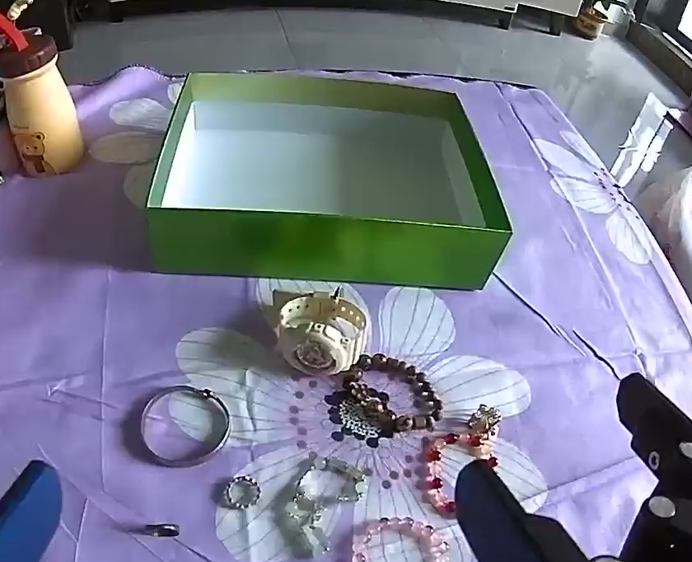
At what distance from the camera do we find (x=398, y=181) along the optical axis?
0.50 meters

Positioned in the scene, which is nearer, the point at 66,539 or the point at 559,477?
the point at 66,539

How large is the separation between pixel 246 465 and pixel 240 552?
0.189 ft

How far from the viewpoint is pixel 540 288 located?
1.460 feet

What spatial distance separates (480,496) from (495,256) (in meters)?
0.31

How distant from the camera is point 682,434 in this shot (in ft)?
0.38

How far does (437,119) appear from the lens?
0.52 m

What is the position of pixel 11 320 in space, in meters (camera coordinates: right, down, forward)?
(-0.262, 0.027, 0.337)

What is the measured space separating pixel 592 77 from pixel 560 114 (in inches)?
62.80

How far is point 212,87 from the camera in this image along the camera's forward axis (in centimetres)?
47.2

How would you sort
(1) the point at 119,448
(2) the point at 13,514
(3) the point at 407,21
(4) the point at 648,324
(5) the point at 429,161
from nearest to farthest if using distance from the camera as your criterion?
(2) the point at 13,514
(1) the point at 119,448
(4) the point at 648,324
(5) the point at 429,161
(3) the point at 407,21

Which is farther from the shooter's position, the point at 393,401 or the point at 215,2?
the point at 215,2

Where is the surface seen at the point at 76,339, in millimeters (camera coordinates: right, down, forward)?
(-200, 42, 339)

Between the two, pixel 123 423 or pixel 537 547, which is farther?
pixel 123 423

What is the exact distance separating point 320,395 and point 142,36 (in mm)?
1658

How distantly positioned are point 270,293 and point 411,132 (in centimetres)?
25.4

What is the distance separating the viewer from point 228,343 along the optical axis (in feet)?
1.18

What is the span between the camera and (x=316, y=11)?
178.8 cm

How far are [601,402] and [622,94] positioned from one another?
79.52 inches

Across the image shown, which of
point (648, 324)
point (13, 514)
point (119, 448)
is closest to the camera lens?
point (13, 514)

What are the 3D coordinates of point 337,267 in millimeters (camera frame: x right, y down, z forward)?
(-7, -11, 395)

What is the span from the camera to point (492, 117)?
62.3 cm

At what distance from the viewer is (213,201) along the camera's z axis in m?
0.45
